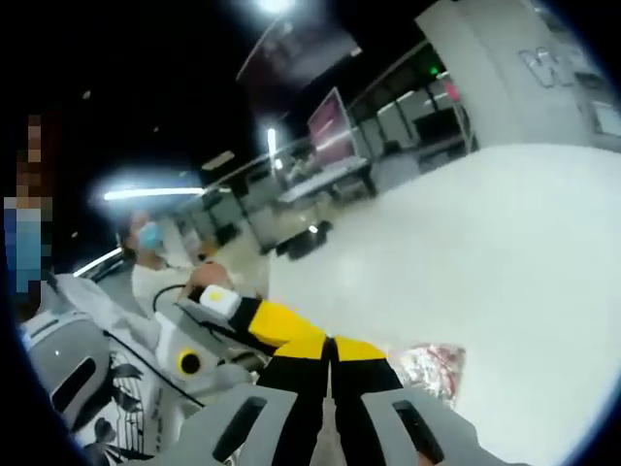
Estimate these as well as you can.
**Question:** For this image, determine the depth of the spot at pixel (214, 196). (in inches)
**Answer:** around 175.8 inches

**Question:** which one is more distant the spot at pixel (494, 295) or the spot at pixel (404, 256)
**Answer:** the spot at pixel (404, 256)

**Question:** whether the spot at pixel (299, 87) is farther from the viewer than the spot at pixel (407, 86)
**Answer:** no

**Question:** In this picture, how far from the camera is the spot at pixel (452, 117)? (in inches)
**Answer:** around 78.1 inches

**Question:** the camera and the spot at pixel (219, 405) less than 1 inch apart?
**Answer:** no

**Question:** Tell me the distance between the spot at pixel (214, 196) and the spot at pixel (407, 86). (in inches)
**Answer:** around 190.3 inches

